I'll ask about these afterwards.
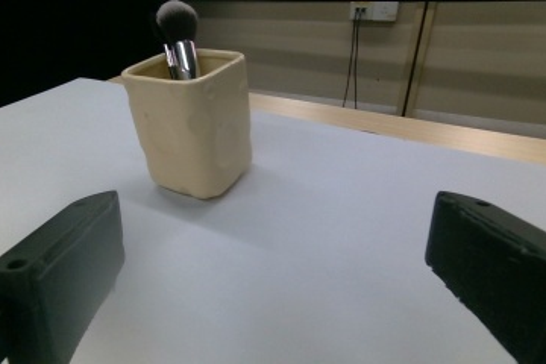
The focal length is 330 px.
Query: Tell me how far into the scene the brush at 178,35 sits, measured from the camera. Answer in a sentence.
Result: The brush at 178,35 has a depth from the camera of 11.1 inches.
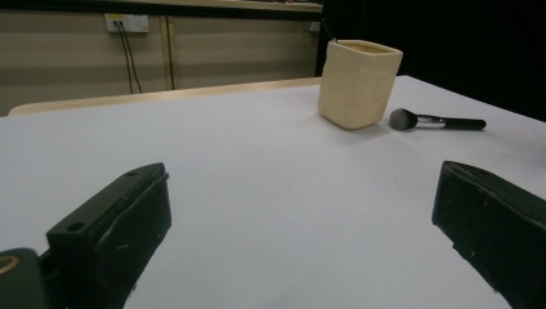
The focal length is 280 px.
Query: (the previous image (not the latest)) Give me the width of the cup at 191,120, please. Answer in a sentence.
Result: The breadth of the cup at 191,120 is about 3.7 inches.
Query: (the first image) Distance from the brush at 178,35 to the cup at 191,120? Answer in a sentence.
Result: A string stretched from the cup at 191,120 to the brush at 178,35 would measure 3.7 inches.
